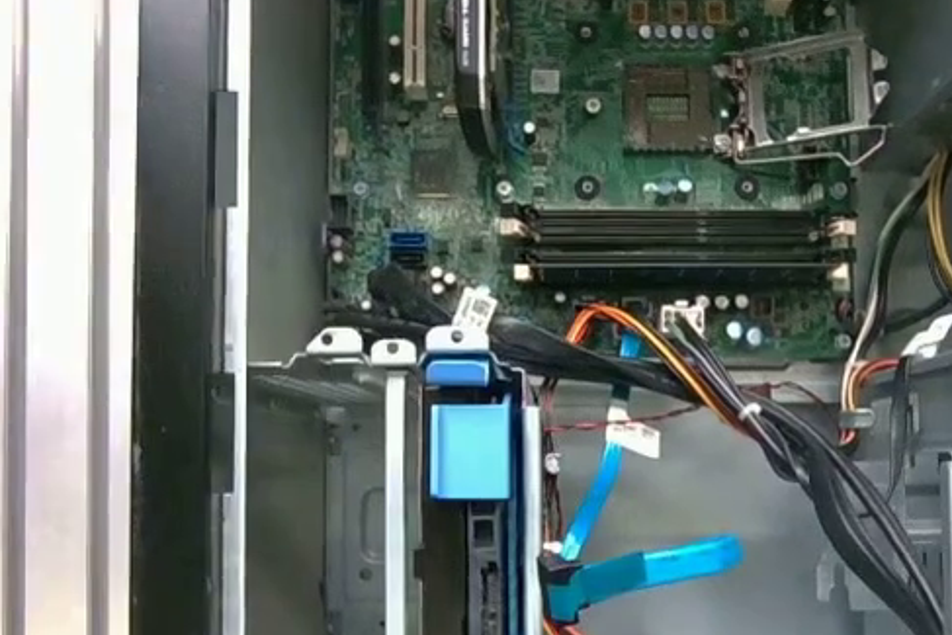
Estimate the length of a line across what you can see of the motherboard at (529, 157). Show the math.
Physical span ≈ 23.5 cm
Endpoints: (331, 157), (845, 157)
Span in the image = 845 - 331 = 514 px
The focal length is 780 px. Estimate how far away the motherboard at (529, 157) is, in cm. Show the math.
Depth = focal length * physical span / span in the image = 780 * 23.5 / 514 = 35.7 cm
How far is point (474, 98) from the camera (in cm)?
29.4
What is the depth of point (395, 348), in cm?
21.8
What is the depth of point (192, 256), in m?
0.198
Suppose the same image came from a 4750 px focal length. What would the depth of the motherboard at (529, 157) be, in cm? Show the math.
Depth = focal length * physical span / span in the image = 4750 * 23.5 / 514 = 217.2 cm
